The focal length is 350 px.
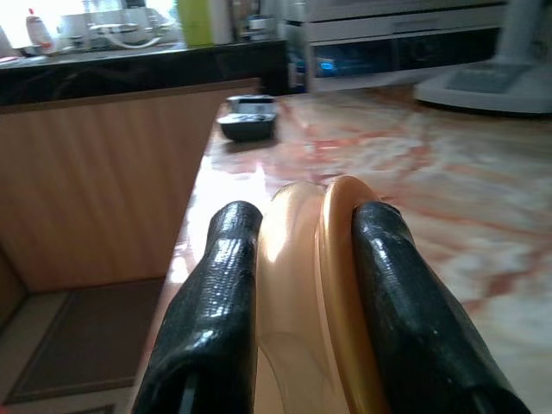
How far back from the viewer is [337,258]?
0.080 meters

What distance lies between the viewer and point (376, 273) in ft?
0.235

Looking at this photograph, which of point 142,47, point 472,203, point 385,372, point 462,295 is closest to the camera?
point 385,372

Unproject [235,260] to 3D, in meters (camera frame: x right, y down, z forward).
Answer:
(-0.009, 0.011, 0.074)

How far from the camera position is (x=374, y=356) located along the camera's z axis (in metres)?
0.069

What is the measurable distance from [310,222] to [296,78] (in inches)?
40.14

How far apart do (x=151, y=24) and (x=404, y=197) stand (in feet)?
4.255

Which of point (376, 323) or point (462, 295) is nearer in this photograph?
point (376, 323)

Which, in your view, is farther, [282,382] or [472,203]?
[472,203]

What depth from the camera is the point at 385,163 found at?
460 millimetres

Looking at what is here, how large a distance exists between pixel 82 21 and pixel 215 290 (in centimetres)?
158.8

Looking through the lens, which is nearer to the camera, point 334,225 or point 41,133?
point 334,225

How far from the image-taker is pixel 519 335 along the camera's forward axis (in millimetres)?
217

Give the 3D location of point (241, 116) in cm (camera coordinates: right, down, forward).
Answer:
(-6.4, -15.2, 59.1)

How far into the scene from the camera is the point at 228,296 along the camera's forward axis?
63 millimetres

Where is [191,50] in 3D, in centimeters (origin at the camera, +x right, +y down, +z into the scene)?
(-25.2, -44.9, 100.0)

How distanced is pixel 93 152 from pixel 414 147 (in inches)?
38.65

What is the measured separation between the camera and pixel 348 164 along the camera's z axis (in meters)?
0.466

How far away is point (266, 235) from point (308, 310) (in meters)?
0.024

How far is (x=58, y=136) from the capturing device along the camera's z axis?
105.5 cm

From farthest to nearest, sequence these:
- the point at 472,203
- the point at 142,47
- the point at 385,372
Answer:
the point at 142,47
the point at 472,203
the point at 385,372

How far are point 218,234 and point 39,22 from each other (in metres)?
1.615

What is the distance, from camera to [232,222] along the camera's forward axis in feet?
0.300
